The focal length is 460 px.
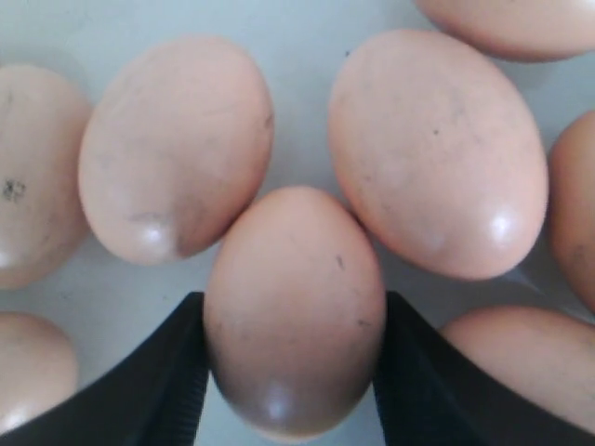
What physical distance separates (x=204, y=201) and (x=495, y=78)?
6.3cm

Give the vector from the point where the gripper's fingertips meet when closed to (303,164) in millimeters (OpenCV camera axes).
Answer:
(3, -44, 18)

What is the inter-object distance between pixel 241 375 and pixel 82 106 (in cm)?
7.7

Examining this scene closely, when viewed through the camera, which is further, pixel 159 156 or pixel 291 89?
pixel 291 89

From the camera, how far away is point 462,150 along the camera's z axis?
0.085m

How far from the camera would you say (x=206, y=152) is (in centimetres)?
9.3

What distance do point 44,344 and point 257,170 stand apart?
0.073m

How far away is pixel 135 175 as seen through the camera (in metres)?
0.094

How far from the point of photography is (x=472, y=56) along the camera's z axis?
0.301 ft

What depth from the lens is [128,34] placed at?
150mm

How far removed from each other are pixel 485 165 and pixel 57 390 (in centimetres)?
11.7

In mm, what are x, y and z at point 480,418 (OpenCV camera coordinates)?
(27, 31, 68)

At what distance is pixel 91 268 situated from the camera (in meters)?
0.151

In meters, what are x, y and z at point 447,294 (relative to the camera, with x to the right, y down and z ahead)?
(0.042, 0.025, 0.128)

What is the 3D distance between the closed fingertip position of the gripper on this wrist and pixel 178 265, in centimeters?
4.6

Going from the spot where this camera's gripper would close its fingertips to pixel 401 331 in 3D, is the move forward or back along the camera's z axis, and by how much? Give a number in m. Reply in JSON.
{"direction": "back", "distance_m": 0.022}

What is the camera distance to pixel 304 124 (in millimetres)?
138

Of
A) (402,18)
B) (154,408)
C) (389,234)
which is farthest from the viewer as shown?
(402,18)

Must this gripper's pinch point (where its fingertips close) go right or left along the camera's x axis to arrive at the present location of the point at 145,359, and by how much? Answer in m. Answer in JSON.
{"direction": "left", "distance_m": 0.026}

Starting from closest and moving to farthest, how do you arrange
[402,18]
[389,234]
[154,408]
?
[154,408], [389,234], [402,18]

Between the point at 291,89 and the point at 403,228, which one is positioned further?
the point at 291,89

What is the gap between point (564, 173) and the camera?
0.301ft

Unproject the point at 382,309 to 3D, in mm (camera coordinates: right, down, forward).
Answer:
(18, 23, 97)

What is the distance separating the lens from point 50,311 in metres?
0.154

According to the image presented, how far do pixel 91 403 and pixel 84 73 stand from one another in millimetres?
118

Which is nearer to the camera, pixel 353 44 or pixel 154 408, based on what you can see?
pixel 154 408
